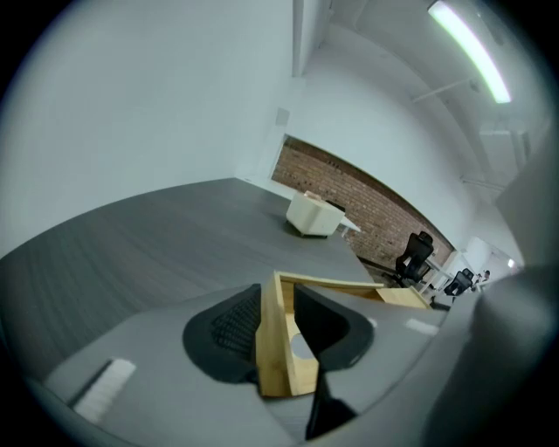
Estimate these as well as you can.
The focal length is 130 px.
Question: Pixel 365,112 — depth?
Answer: 1.23 meters

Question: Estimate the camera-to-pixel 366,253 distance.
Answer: 2.04 meters

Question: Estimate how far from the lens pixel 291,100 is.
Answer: 1.25 meters

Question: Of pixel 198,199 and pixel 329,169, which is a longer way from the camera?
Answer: pixel 329,169

